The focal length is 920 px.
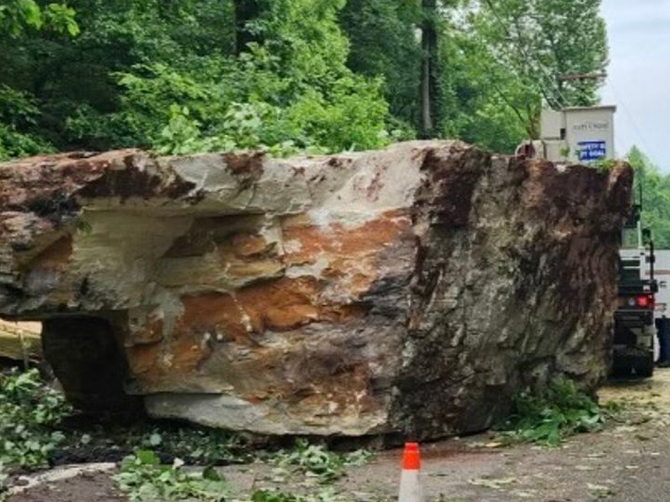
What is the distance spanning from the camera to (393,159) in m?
7.93

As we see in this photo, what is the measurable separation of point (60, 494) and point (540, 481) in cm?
339

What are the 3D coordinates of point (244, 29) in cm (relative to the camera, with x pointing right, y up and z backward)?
(-194, 477, -1960)

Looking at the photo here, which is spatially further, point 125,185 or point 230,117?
point 230,117

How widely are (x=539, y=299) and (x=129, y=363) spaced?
4.20 m

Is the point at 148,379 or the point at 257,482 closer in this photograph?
the point at 257,482

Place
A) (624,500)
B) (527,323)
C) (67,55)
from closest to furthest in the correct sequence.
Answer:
1. (624,500)
2. (527,323)
3. (67,55)

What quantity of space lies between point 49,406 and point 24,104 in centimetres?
863

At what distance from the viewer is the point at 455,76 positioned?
40762 mm

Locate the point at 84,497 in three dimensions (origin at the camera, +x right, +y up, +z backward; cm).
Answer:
(-165, -163, -603)

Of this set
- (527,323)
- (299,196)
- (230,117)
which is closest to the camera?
(299,196)

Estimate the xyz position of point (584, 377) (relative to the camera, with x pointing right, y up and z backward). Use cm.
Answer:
(273, -139, -1046)

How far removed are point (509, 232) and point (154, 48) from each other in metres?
10.1

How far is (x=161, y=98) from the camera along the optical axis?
15.7 meters

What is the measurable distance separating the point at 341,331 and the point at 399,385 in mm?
660

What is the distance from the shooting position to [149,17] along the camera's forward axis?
17904mm

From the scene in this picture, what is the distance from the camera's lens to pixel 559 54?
165ft

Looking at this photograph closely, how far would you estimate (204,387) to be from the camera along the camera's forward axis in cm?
775

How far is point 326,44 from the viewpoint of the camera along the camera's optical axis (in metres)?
22.5

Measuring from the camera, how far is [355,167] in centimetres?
795

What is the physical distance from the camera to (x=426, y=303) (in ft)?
25.9

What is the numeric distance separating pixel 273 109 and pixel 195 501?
10.0 meters
